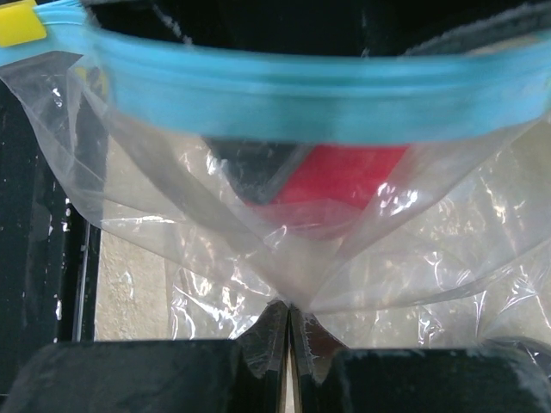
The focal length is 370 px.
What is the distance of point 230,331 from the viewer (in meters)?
0.188

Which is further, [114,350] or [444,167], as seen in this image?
[444,167]

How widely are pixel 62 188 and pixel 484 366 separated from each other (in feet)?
0.711

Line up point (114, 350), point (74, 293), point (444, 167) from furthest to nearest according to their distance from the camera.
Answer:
point (74, 293)
point (444, 167)
point (114, 350)

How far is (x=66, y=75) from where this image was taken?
0.658 ft

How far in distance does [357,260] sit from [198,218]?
84 mm

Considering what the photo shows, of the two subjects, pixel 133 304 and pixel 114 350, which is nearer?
pixel 114 350

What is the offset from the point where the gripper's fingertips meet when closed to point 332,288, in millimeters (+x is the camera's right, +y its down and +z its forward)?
(24, 4, 41)

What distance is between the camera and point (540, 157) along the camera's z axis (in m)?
0.182

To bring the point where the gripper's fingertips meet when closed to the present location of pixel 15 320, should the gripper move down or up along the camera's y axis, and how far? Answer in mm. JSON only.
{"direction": "down", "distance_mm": 21}

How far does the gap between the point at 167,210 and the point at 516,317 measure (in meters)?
0.185

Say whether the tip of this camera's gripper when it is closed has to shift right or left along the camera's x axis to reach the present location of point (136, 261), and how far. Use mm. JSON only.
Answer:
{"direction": "left", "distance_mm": 78}

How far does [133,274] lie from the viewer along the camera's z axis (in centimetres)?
19.9

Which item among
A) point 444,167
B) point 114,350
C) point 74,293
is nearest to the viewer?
point 114,350

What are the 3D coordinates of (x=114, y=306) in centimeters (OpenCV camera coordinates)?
(-8.4, 5.2, 19.8)

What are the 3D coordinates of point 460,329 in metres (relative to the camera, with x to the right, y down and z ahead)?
(0.091, 0.061, 0.178)

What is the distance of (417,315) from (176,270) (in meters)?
0.124

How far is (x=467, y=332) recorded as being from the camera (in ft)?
0.582

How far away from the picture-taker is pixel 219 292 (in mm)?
191

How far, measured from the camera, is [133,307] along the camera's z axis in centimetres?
19.7

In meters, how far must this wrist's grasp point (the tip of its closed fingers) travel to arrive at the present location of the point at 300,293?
0.043

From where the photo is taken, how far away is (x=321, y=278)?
188 millimetres

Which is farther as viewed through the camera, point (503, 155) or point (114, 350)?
point (503, 155)

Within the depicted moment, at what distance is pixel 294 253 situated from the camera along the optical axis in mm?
188

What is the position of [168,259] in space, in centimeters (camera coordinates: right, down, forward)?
(-5.5, 2.7, 19.6)

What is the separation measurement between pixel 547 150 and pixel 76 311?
256 millimetres

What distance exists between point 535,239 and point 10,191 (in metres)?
0.273
